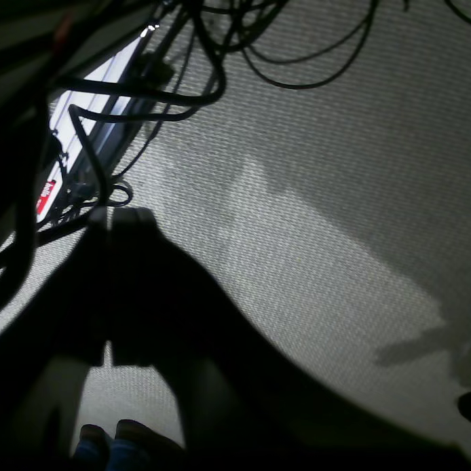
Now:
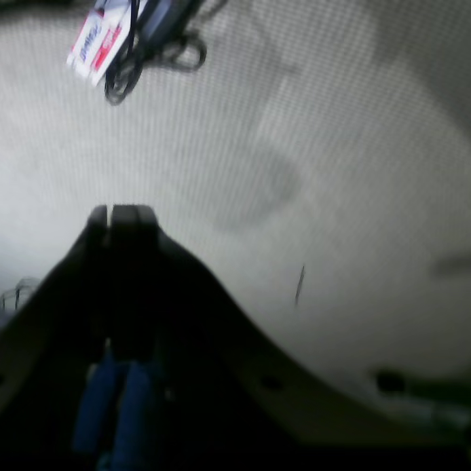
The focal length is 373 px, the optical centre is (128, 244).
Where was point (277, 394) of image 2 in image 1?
on the gripper
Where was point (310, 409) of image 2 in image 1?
on the gripper
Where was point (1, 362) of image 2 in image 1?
on the gripper
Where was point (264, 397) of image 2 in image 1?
on the gripper
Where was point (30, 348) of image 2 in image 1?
on the gripper
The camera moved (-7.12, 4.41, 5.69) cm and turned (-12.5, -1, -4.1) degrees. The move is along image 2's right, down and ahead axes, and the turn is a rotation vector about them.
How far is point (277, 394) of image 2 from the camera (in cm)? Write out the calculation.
Match in image 1: it moves with the camera, so can't triangulate
Depth ≈ 5.5 cm
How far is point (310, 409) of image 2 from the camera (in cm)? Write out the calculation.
Match in image 1: it moves with the camera, so can't triangulate
Depth ≈ 5.2 cm
